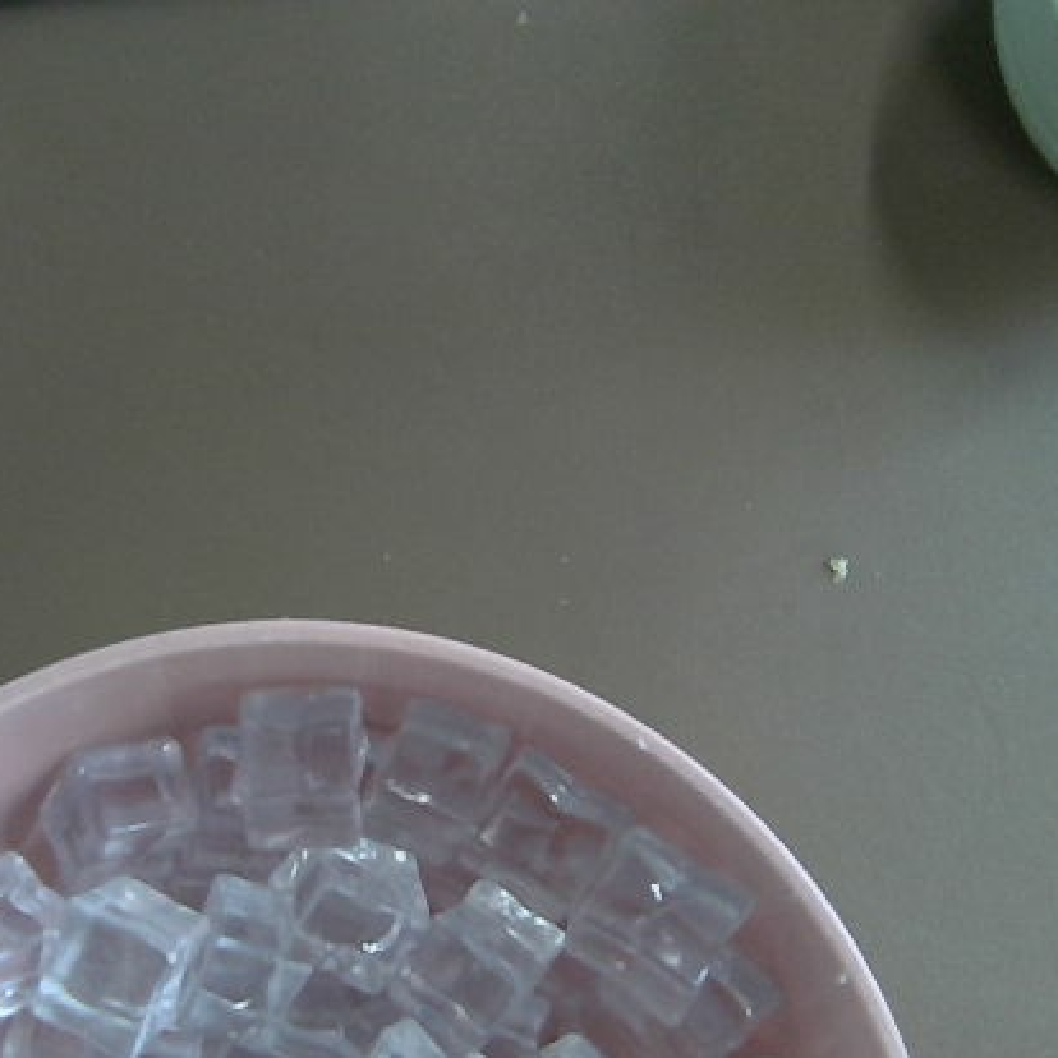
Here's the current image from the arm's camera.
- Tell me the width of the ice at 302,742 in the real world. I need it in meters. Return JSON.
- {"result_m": 0.023}
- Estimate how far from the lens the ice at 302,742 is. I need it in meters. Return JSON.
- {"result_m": 0.214}
